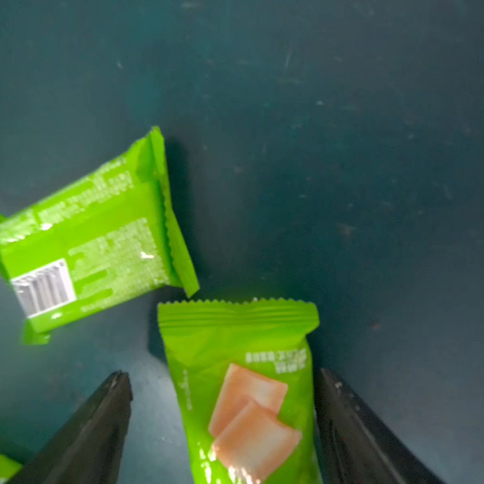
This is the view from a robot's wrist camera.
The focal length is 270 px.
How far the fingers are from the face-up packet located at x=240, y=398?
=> 17 millimetres in a straight line.
